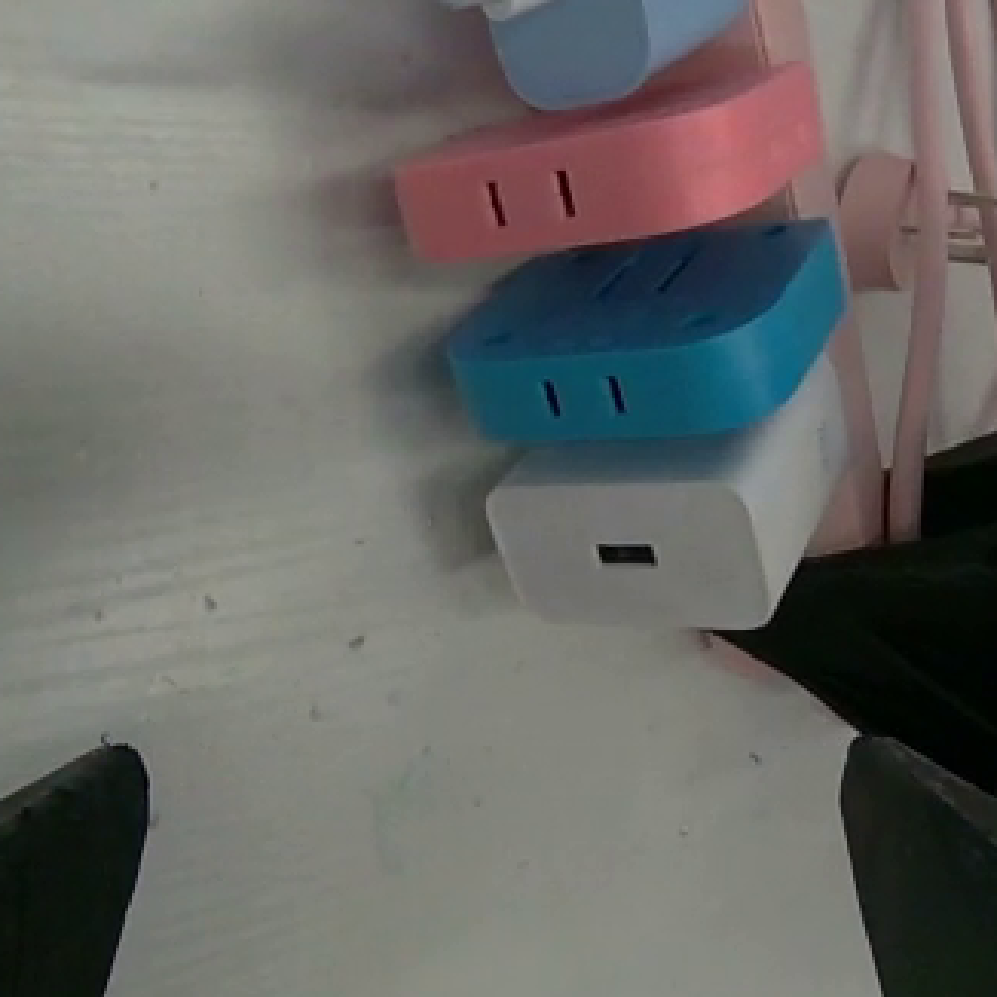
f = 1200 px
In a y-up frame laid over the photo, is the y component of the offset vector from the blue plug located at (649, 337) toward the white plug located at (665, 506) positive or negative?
negative
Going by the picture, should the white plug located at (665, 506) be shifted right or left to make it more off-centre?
right
